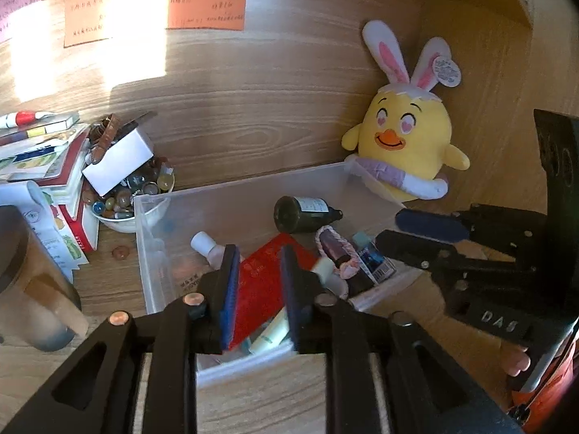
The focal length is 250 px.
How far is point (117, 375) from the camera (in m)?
0.043
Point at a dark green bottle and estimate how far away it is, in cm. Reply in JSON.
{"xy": [296, 215], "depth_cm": 25.0}
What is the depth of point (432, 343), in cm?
5.0
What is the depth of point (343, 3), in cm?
25.9
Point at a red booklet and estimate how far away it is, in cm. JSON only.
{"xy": [260, 301], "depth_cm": 19.0}
